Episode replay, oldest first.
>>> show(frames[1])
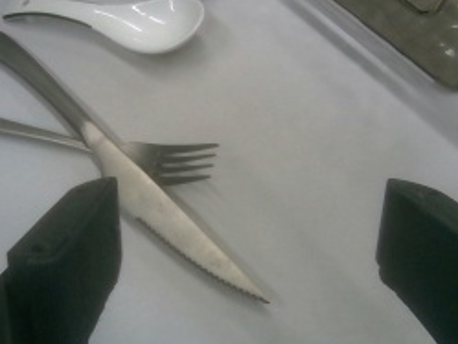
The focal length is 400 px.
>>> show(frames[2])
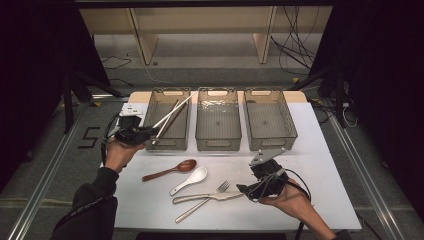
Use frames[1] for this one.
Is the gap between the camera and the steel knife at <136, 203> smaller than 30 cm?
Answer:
Yes
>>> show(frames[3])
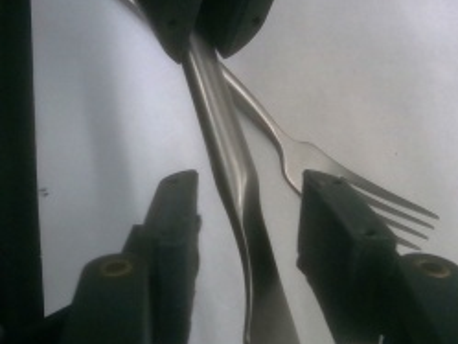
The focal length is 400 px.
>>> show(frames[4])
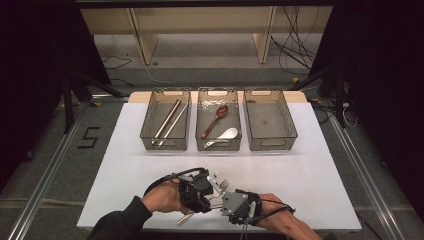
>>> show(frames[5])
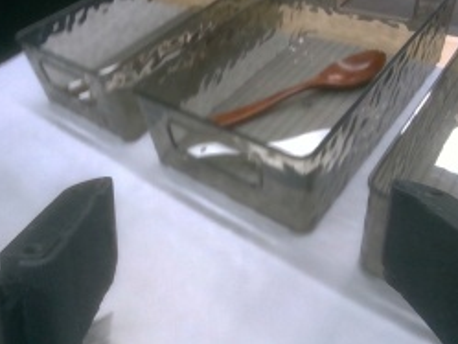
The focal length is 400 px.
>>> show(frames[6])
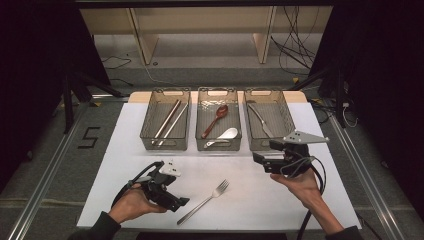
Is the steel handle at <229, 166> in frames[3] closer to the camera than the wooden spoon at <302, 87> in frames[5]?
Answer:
Yes
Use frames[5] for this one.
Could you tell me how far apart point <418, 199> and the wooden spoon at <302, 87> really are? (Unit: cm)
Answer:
Approx. 30.1 cm
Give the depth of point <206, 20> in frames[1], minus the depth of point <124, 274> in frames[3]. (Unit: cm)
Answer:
18.1 cm
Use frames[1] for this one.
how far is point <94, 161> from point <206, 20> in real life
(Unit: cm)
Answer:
Approx. 11.1 cm
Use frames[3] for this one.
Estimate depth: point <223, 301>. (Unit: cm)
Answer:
Approx. 14.3 cm
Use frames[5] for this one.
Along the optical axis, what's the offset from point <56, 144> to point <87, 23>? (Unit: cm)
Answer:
Approx. 6.1 cm
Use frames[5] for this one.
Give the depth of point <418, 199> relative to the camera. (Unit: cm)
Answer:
Approx. 8.6 cm
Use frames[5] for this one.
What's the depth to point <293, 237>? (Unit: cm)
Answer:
Approx. 27.9 cm
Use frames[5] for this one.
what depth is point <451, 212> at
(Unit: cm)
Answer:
Approx. 8.2 cm
